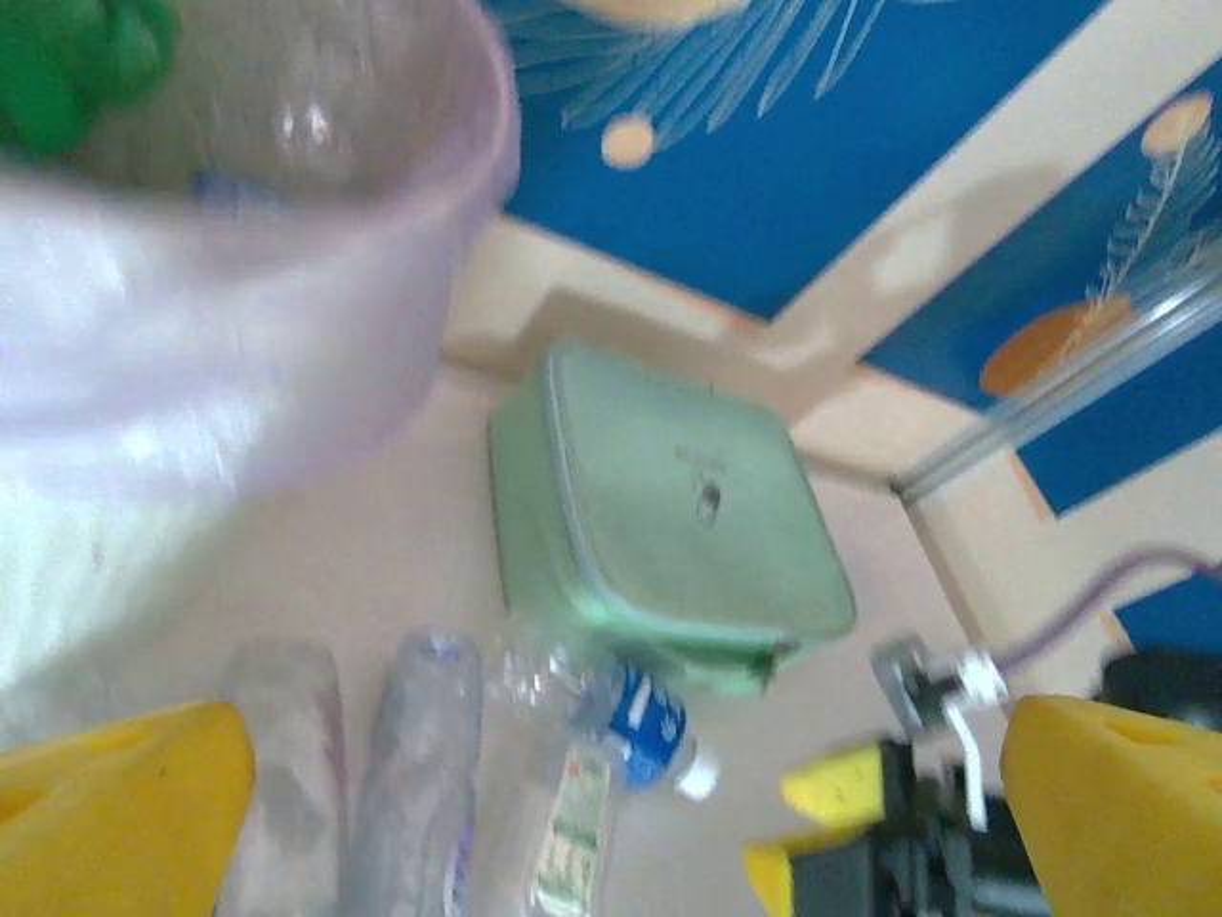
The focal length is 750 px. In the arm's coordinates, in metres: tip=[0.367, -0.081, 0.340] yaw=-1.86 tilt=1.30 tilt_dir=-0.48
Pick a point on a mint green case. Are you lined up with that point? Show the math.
Mint green case: at (659, 520)
Going straight down, the gripper lands: below the image
Error right in the image ≈ 0.186 m
Error up in the image ≈ 0.284 m
Image right, in the arm's axes = (cos(yaw), sin(yaw)) = (cos(-1.86), sin(-1.86)) = (-0.285, -0.958)
Image up, in the arm's axes = (-sin(yaw), cos(yaw)) = (0.958, -0.285)
Move = error right · image right + error up · image up = 0.186 · (-0.285, -0.958) + 0.284 · (0.958, -0.285) = (0.219, -0.259) m
Goal = tip + move = (0.367, -0.081) + (0.219, -0.259) = (0.586, -0.340) m
Length of the move = √(0.219² + (-0.259)²) = 0.339 m
Lined up (within 0.02 m)? 0.339 ≥ 0.02, so no
